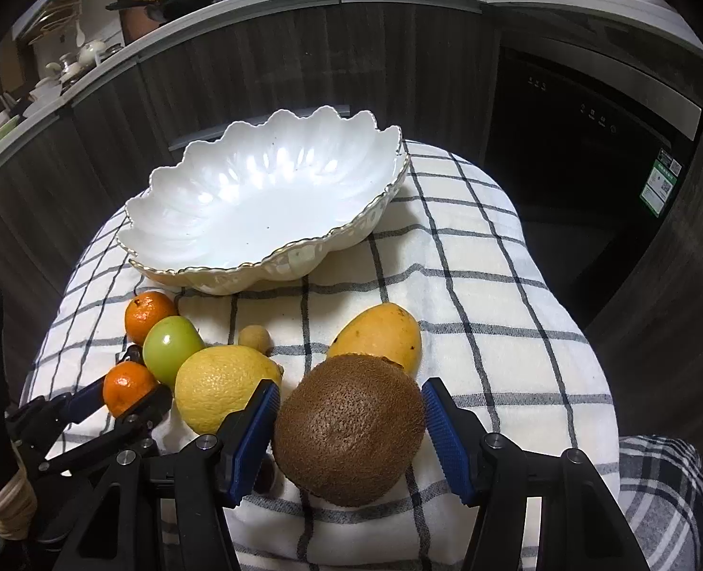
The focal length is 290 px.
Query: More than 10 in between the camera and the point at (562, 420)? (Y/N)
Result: N
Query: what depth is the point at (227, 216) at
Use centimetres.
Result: Around 30 cm
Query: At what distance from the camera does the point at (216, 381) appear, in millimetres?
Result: Around 130 mm
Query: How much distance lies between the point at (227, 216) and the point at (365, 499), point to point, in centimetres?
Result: Around 30 cm
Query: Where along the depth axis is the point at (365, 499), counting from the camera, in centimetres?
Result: Around 8 cm
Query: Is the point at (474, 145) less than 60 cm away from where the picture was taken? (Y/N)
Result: N
